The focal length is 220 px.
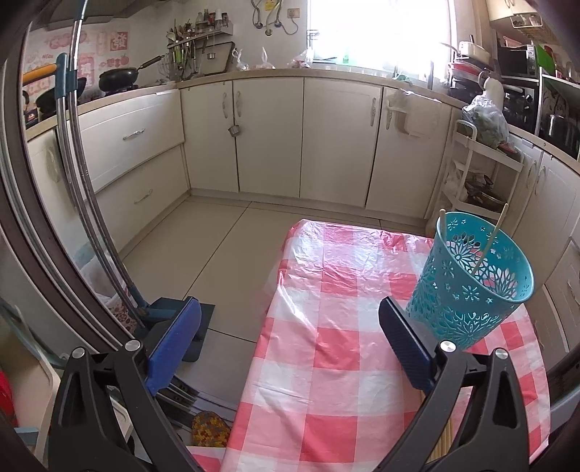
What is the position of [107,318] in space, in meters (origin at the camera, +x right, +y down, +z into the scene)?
(-0.265, 0.122, 0.230)

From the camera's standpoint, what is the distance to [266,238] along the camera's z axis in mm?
1086

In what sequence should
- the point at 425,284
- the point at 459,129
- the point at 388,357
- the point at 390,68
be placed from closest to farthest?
1. the point at 425,284
2. the point at 388,357
3. the point at 459,129
4. the point at 390,68

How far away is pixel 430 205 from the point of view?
41.03 inches

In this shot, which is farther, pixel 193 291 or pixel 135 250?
pixel 135 250

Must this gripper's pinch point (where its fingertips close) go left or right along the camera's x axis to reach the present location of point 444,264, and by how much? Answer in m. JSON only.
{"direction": "right", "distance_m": 0.130}

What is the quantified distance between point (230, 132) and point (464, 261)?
1143 millimetres

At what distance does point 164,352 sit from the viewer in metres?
0.068

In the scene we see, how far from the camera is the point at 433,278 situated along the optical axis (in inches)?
6.76

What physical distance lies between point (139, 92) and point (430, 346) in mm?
1209

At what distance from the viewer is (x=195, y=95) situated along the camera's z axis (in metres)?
0.972

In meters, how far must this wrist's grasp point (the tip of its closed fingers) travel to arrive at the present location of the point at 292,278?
0.193

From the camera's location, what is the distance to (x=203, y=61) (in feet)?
3.738

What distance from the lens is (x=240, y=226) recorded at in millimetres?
1161

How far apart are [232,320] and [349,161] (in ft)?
2.921

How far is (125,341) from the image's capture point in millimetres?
261

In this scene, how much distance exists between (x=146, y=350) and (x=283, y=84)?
1.115m

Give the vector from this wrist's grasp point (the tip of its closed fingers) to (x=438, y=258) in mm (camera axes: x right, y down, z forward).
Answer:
(132, -15, 32)

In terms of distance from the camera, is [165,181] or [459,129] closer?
[459,129]

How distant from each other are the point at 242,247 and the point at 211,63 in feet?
4.275

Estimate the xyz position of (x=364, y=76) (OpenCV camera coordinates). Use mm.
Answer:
(343, -717, 776)

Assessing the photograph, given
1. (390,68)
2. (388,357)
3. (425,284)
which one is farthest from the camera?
(390,68)

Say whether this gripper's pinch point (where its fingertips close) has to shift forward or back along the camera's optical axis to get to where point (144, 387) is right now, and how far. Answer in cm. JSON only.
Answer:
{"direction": "back", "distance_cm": 8.5}

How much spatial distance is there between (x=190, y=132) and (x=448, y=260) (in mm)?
1347

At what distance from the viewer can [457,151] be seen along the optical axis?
2.496ft

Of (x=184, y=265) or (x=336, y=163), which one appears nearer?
(x=184, y=265)

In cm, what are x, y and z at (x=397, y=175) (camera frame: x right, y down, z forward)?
(55.3, -30.8, 101.2)
